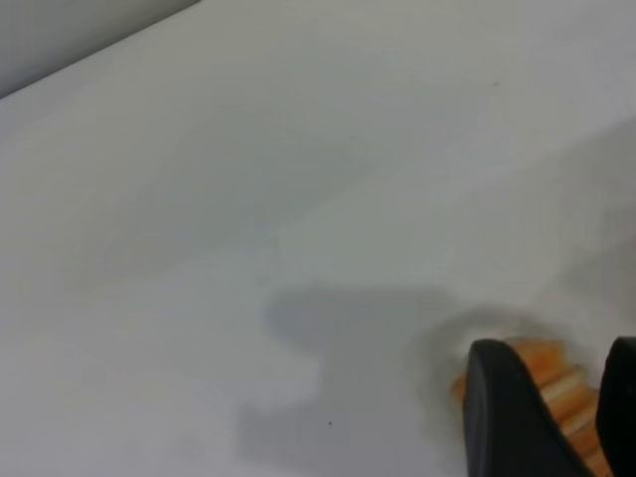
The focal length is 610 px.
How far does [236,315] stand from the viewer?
1.089 ft

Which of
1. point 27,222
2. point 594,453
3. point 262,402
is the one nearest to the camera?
point 594,453

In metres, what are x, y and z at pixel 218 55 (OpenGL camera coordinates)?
(-0.063, 0.114, -0.364)

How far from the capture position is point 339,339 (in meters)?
0.323

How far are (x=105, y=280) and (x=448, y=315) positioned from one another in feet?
0.624

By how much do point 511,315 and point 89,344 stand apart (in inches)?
8.95

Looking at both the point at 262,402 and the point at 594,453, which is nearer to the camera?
the point at 594,453

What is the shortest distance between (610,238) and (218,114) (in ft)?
0.741

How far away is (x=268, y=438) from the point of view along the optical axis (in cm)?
31.7

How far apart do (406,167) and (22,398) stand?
0.246m

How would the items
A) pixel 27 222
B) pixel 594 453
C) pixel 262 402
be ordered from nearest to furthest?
pixel 594 453, pixel 262 402, pixel 27 222

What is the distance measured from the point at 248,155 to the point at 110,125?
87 millimetres

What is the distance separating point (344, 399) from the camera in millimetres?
317

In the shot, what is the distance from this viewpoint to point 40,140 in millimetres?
366

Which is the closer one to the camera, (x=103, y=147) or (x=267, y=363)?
(x=267, y=363)

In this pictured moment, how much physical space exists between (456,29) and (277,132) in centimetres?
11.8

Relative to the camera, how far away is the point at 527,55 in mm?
342

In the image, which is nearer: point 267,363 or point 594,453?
point 594,453

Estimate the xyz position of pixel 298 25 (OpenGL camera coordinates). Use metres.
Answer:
(-0.015, 0.130, -0.361)

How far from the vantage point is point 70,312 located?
34.3 cm

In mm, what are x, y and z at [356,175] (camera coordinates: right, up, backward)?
(18, 39, -340)

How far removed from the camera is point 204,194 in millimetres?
348

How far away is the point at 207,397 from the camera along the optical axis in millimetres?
325
